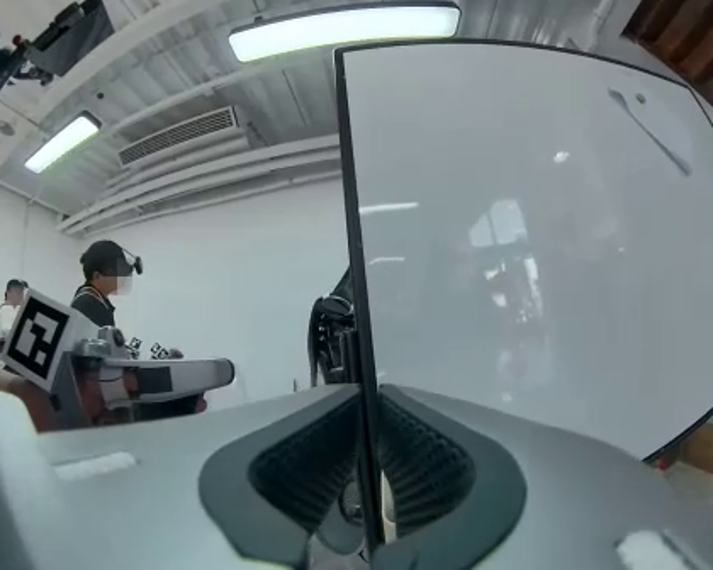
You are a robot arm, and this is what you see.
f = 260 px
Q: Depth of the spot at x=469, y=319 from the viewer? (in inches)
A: 12.9 in or so.
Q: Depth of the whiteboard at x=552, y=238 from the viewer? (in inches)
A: 12.9 in or so.
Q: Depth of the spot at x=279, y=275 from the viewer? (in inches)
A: 94.7 in or so.
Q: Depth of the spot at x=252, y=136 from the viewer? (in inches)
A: 81.4 in or so.
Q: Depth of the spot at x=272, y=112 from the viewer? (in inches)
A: 78.1 in or so.
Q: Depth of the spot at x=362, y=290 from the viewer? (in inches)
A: 13.7 in or so.
